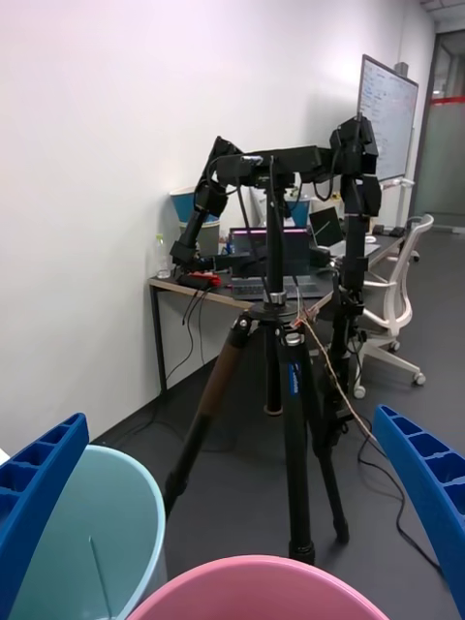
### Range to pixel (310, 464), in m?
Approx. 1.60 metres.

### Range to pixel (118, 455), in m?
Approx. 0.29 metres.

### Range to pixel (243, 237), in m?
Approx. 1.70 metres.

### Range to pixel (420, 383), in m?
Approx. 2.15 metres.

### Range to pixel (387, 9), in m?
Approx. 3.48 metres.

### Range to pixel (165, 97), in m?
Approx. 1.68 metres.

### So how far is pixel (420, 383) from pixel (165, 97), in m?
Approx. 1.99 metres.

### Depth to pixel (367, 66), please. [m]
Approx. 2.65 metres.

